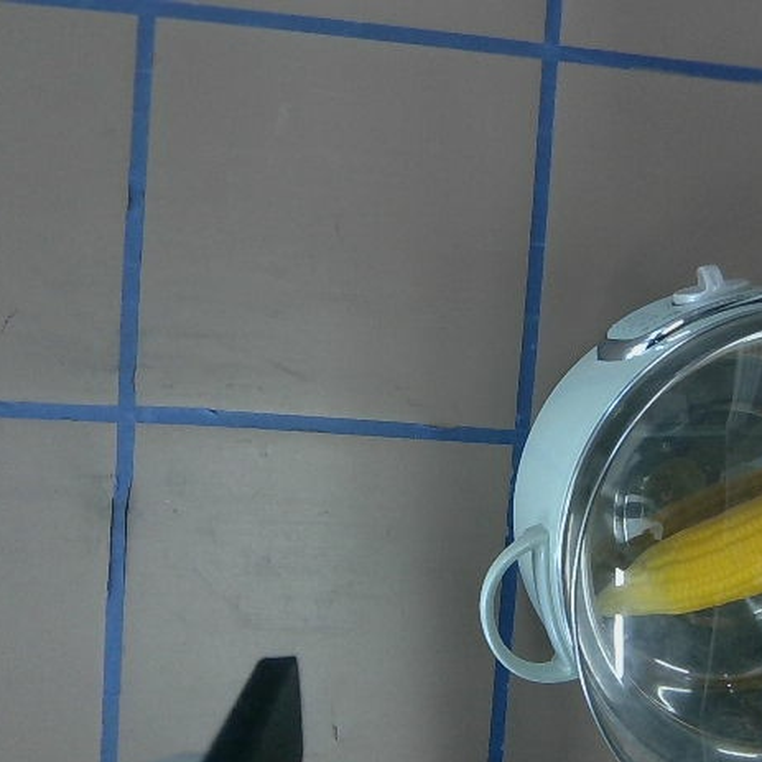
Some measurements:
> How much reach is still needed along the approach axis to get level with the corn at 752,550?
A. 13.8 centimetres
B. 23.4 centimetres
B.
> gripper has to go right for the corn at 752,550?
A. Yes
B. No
A.
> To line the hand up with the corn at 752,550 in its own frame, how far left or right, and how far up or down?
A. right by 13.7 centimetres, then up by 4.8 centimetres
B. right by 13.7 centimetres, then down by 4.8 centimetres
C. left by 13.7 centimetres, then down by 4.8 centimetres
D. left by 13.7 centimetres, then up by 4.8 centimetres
B.
